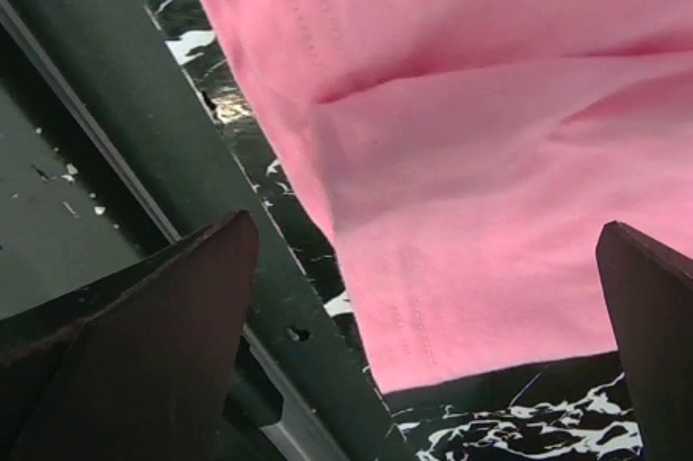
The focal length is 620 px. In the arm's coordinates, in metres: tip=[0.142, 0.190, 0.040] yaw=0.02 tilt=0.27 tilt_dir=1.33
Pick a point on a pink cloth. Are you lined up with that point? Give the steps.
Pink cloth: at (524, 7)
Where the gripper would land: (414, 170)
Offset right in the picture ~ 0.029 m
Offset up in the picture ~ 0.044 m
Picture right, in the arm's axes = (cos(yaw), sin(yaw)) = (cos(0.02), sin(0.02)) = (1.000, 0.020)
Picture up, in the arm's axes = (-sin(yaw), cos(yaw)) = (-0.020, 1.000)
Move = offset right * picture right + offset up * picture up = 0.029 * (1.000, 0.020) + 0.044 * (-0.020, 1.000) = (0.028, 0.045) m
Target = tip + move = (0.142, 0.190) + (0.028, 0.045) = (0.170, 0.235) m
Length of the move = sqrt(0.028**2 + 0.045**2) = 0.053 m
Lined up (within 0.02 m)? 0.053 >= 0.02, so no
